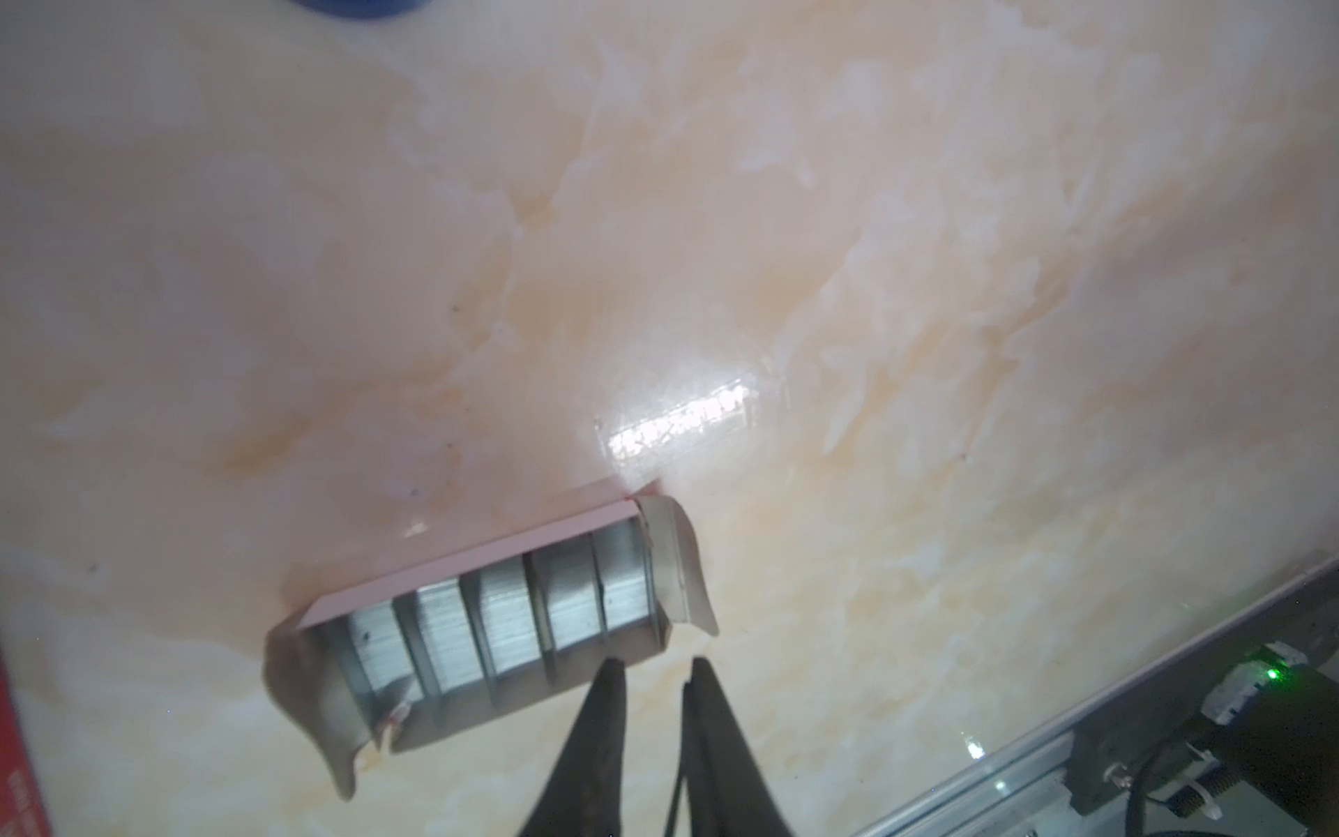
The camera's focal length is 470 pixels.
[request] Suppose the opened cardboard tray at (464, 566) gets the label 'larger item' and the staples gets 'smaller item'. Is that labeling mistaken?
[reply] no
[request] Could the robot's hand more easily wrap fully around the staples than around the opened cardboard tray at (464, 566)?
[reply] yes
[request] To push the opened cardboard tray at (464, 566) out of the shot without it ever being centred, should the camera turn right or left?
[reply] right
